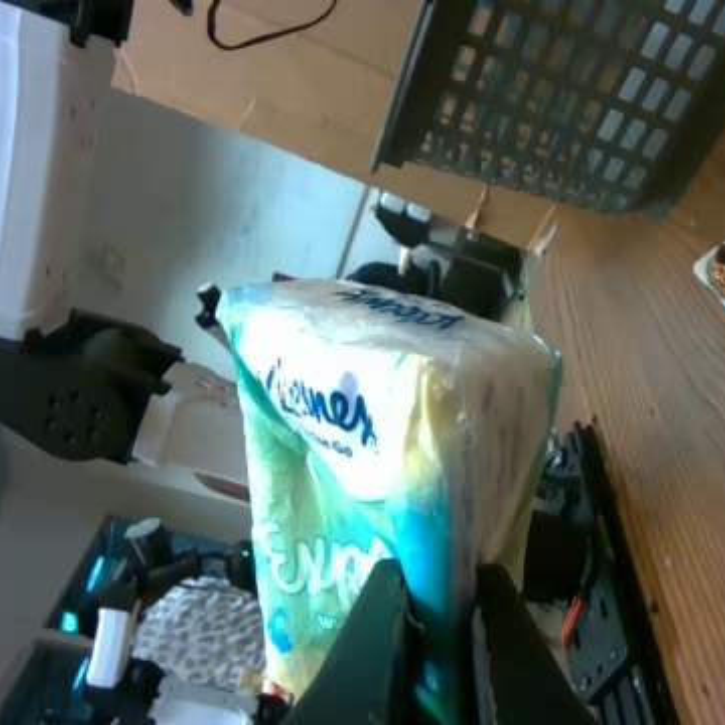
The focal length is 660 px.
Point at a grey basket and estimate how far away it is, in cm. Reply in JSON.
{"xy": [552, 89], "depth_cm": 55.8}
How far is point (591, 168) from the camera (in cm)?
61.5
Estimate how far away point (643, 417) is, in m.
0.55
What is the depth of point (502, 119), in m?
0.57
